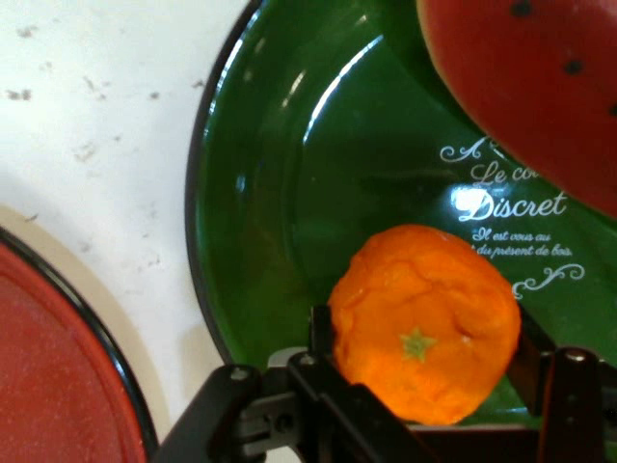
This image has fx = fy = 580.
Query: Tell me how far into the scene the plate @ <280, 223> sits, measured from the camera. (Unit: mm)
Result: 221 mm
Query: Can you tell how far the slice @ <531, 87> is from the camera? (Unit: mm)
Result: 174 mm
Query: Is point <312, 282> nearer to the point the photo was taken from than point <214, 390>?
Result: No
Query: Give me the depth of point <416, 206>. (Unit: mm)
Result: 220 mm
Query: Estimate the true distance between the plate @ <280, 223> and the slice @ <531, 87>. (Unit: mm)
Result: 98 mm
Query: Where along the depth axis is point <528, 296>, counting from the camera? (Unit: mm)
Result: 220 mm
